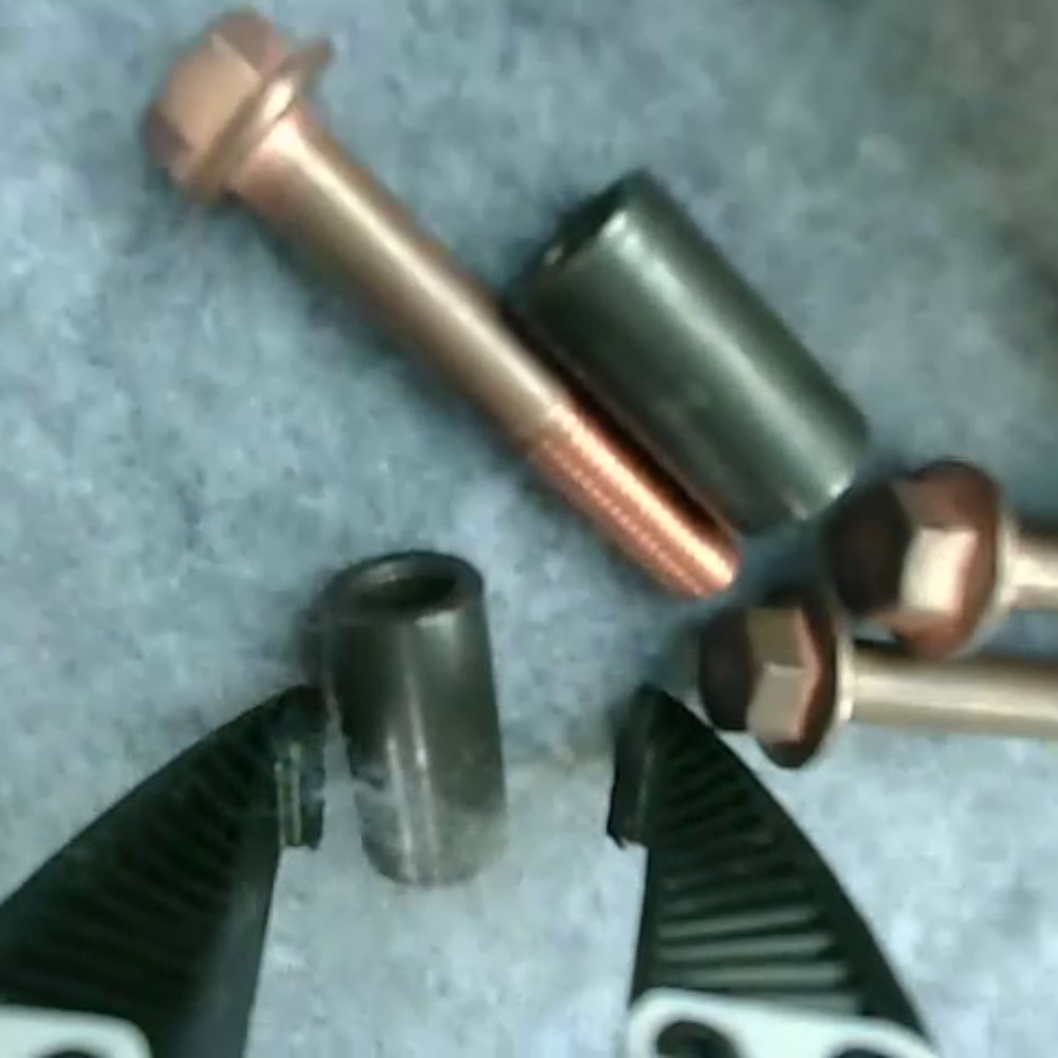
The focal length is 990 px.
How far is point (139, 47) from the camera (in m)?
0.10
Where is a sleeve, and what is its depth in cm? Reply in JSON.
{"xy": [415, 719], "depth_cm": 10.7}
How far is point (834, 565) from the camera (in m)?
0.11
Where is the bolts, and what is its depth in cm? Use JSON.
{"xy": [424, 331], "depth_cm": 9.6}
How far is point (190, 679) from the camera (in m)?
0.12
